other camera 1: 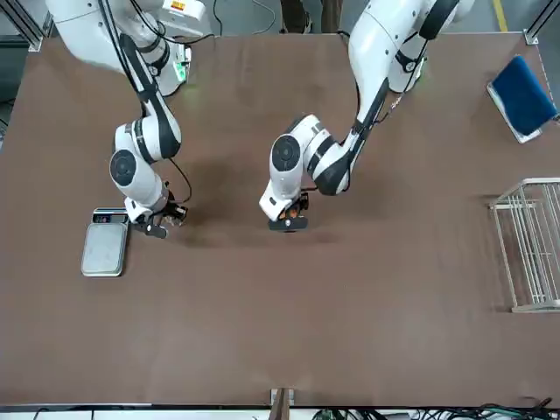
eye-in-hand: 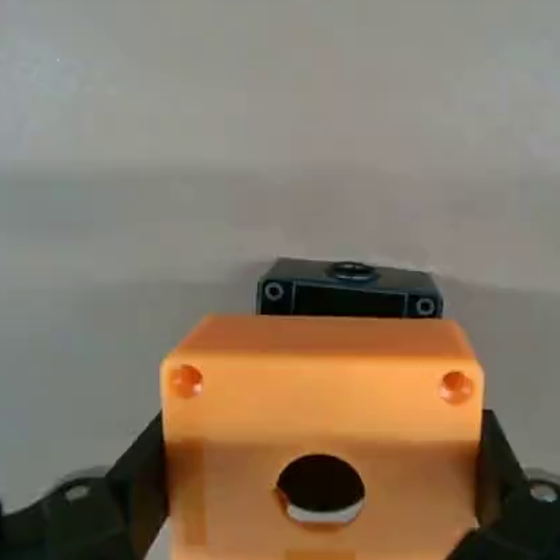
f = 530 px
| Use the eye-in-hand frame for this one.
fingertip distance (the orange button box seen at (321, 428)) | 29 millimetres |
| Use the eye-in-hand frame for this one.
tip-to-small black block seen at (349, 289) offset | 4 millimetres to the right / 31 millimetres up / 45 millimetres forward |
